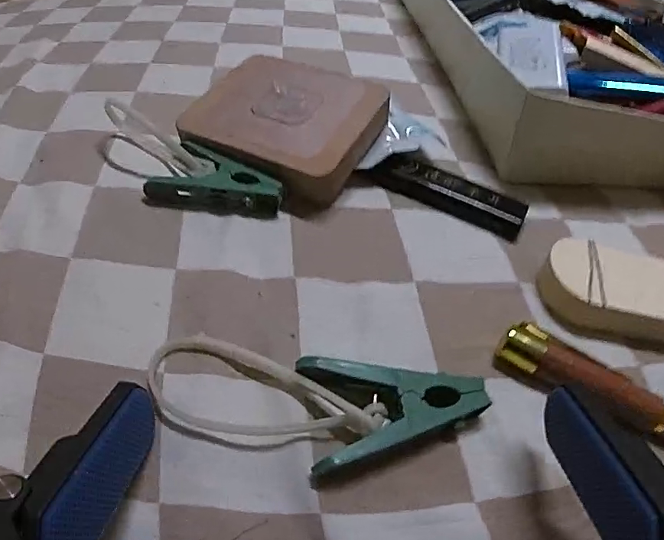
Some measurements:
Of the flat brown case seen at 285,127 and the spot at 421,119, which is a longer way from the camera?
the spot at 421,119

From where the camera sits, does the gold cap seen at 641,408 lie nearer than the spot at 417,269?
yes

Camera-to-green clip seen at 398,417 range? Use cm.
11.5 cm

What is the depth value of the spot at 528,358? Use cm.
13.1 cm

